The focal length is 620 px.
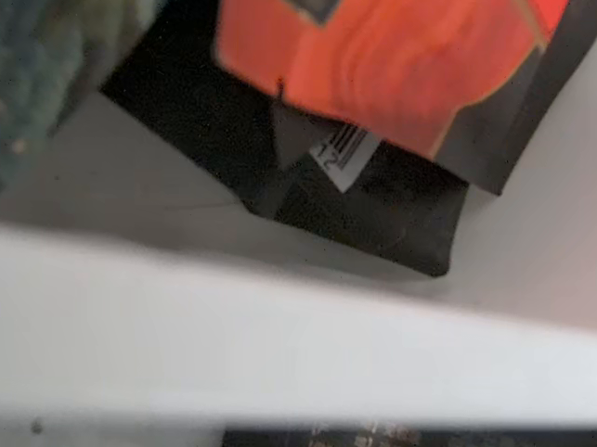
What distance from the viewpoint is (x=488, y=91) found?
0.268 feet

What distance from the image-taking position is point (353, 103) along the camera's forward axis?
0.210 feet

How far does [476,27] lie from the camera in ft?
0.235

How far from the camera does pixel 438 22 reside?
0.066 meters

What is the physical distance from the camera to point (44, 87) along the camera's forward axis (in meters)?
0.054
